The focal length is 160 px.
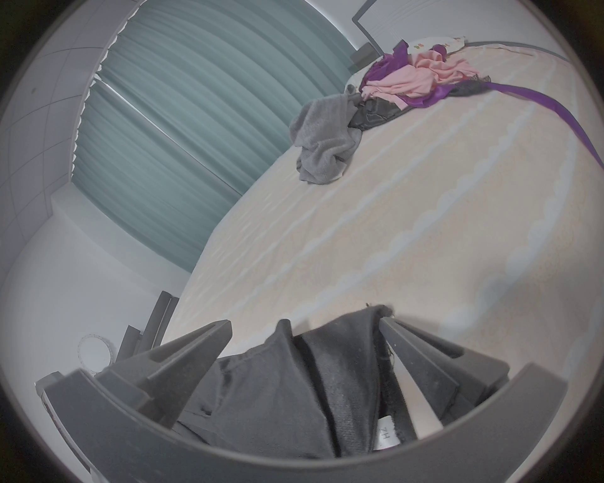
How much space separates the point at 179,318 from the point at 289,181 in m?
0.73

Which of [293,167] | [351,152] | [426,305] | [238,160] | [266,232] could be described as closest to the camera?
[426,305]

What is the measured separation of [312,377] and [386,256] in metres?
0.11

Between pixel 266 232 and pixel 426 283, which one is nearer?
pixel 426 283

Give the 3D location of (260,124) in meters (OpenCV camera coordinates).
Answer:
(-0.347, -0.996, 1.176)

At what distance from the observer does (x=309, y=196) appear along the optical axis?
0.31 m

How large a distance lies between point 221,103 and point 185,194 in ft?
3.22

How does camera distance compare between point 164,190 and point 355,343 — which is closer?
point 355,343

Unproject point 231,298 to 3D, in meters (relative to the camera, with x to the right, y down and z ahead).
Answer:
(-0.138, 0.111, 0.296)

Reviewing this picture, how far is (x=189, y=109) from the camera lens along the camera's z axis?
0.98 metres

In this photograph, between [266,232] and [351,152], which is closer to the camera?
[351,152]

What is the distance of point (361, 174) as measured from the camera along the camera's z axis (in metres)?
0.23

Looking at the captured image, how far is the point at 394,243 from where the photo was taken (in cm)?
13.0

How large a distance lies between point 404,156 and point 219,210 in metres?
1.80

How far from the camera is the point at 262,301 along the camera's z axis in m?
0.22

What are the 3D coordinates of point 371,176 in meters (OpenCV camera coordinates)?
(0.096, -0.090, 0.206)

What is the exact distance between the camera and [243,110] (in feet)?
3.56

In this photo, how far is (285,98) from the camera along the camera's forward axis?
106.0cm

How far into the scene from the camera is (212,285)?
0.44 metres

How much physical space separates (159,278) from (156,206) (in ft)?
3.37

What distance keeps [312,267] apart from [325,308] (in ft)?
0.18

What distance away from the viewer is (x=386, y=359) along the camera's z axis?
3.23 inches

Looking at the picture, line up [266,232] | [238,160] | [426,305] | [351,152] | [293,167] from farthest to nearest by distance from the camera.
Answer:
[238,160] > [293,167] > [266,232] > [351,152] > [426,305]
